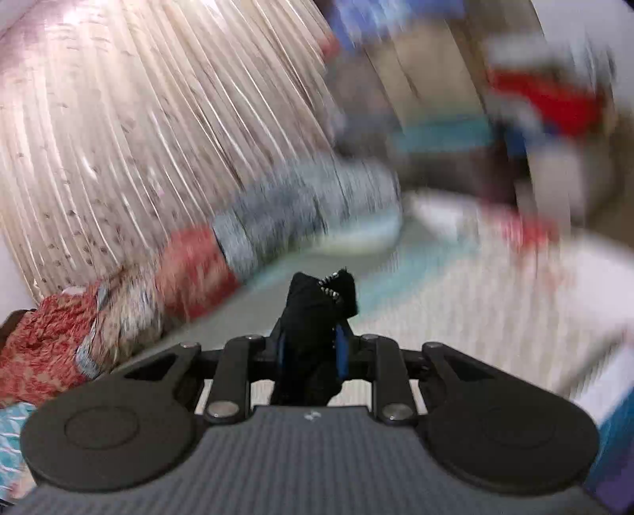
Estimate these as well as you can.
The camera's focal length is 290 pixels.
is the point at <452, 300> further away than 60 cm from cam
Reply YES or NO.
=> NO
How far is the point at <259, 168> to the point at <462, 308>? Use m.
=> about 1.208 m
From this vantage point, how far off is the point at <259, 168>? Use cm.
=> about 134.6 cm
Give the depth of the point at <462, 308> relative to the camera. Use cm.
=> about 32.3 cm
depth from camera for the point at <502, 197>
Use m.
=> about 0.519 m
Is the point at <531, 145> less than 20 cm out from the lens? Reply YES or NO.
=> NO
